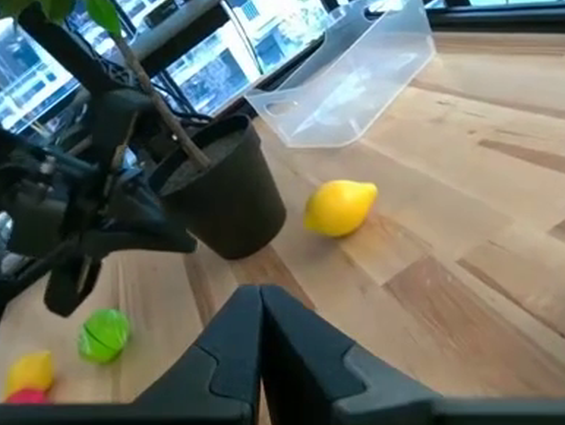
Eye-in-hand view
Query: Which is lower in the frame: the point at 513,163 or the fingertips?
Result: the fingertips
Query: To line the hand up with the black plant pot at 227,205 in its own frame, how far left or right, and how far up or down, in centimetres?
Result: left: 0.3 / down: 7.6
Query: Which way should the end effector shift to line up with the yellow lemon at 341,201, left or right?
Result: right
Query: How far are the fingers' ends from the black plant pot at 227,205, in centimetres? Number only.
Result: 30.4
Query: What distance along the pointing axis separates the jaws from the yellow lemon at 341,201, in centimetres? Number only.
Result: 26.6
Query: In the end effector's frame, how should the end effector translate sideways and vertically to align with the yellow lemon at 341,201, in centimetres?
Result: right: 8.8 / down: 6.2
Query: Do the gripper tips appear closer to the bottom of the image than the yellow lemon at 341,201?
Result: yes
